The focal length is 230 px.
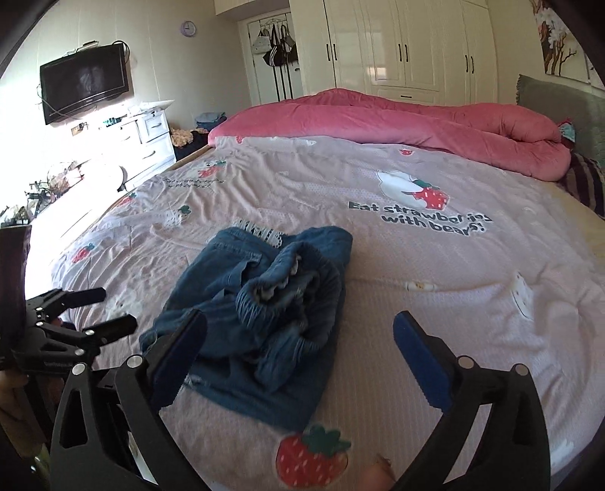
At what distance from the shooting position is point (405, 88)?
6.271 feet

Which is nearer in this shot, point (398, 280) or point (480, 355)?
point (480, 355)

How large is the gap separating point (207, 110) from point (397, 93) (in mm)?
2184

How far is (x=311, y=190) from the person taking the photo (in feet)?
1.450

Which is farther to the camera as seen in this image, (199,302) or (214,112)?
(214,112)

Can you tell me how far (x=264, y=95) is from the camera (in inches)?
115.12

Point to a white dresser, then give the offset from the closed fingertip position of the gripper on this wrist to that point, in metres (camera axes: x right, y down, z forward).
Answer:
(151,132), offset (-1.073, -0.878, 1.140)

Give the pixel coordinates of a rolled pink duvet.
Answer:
(416, 125)

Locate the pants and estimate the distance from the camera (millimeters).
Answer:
[265,314], 153 millimeters

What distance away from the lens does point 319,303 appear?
19.3 cm

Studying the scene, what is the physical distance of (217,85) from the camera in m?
2.223

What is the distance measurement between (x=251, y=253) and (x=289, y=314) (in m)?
0.100

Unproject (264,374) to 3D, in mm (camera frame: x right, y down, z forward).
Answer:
(-26, 91, 150)

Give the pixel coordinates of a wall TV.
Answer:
(85, 81)

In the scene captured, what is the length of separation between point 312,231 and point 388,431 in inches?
8.91

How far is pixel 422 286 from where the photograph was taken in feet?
0.752

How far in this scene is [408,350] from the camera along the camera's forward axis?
87mm

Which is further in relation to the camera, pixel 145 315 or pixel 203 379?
pixel 145 315

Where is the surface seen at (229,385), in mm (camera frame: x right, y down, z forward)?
(-52, 100, 144)

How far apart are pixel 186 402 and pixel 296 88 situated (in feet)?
11.575

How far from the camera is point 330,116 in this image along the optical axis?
692 millimetres
